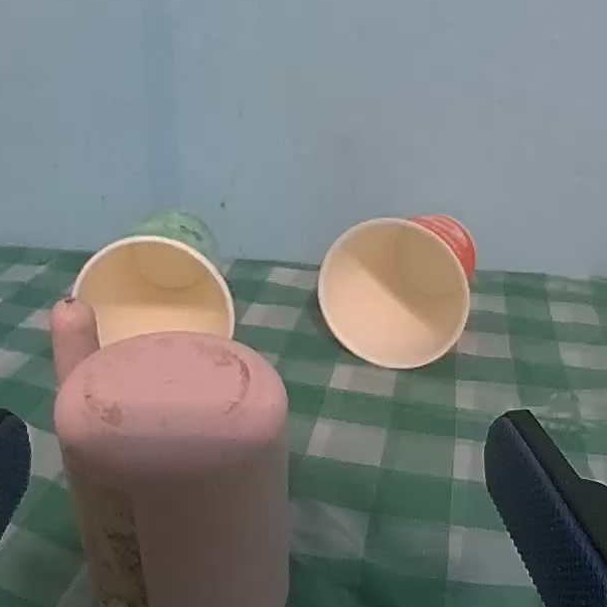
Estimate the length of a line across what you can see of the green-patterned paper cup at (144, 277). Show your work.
True size ≈ 7.5 cm
Edges: (76, 282), (220, 272)
Size in pixels = √((220 - 76)² + (282 - 272)²) = 144 px
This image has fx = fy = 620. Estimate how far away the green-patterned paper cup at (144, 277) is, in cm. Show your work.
Depth = focal length × true size / size in pixels = 620 × 7.5 / 144 = 32.3 cm
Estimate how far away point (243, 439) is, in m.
0.153
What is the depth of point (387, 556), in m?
0.216
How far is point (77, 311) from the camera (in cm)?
21.1
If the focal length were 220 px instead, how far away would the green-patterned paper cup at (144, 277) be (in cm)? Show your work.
Depth = focal length × true size / size in pixels = 220 × 7.5 / 144 = 11.5 cm
